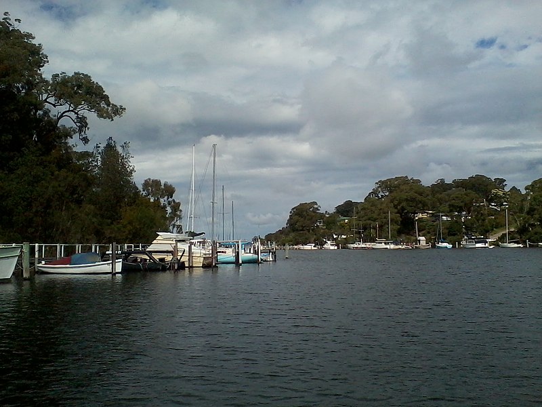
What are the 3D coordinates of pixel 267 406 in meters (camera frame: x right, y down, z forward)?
(-0.08, 4.41, 13.17)

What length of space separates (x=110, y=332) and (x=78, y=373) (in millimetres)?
6094

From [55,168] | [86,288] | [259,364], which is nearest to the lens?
[259,364]

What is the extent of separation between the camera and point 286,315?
26.7 meters

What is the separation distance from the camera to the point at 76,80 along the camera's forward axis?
58.1 metres

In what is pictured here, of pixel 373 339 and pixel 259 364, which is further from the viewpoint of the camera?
pixel 373 339

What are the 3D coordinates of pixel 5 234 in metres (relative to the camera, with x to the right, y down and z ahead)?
(-21.43, 2.49, 48.97)

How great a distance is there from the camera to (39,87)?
56.1m

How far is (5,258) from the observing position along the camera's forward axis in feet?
125

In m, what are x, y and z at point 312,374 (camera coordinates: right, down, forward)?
(1.09, 4.47, 15.83)

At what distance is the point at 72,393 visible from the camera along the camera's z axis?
14.1 metres

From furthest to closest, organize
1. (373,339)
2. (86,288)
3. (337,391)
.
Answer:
(86,288), (373,339), (337,391)

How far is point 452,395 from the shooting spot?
553 inches

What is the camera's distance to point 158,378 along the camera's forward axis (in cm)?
1548

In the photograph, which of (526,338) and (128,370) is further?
(526,338)

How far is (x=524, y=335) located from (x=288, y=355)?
9.09m

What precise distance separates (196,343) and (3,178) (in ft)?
117

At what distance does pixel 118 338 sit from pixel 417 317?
12493 millimetres

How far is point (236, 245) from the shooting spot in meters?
71.4

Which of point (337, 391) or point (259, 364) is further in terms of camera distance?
point (259, 364)

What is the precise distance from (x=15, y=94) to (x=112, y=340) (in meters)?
39.7

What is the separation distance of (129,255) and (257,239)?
83.3 ft

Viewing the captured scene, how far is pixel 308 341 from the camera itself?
20312 mm
